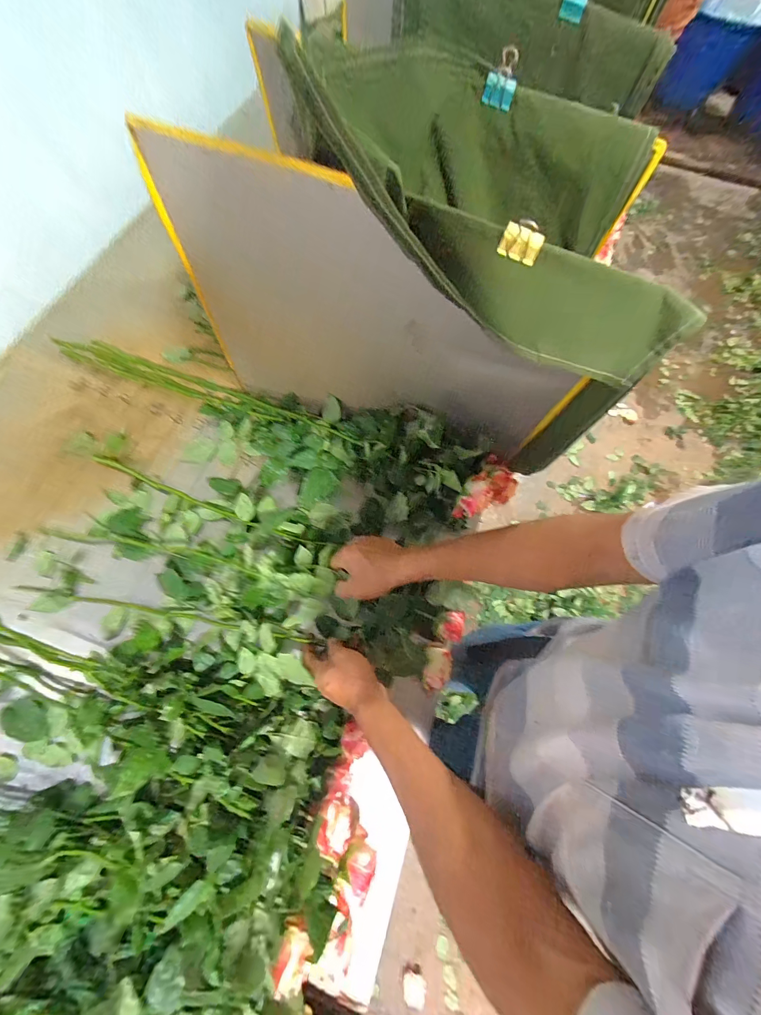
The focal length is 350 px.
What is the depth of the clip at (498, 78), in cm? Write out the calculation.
Edge pixels: (510, 44), (494, 109)
Real span ≈ 7.3 cm
Span in pixels = sqrt((510 - 494)^2 + (109 - 44)^2) = 67 px
Depth = focal length * real span / span in pixels = 350 * 7.3 / 67 = 38.1 cm
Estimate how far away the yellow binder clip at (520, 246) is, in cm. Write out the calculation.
Edge pixels: (530, 220), (513, 261)
Real span ≈ 3.8 cm
Span in pixels = sqrt((530 - 513)^2 + (261 - 220)^2) = 44 px
Depth = focal length * real span / span in pixels = 350 * 3.8 / 44 = 30.2 cm
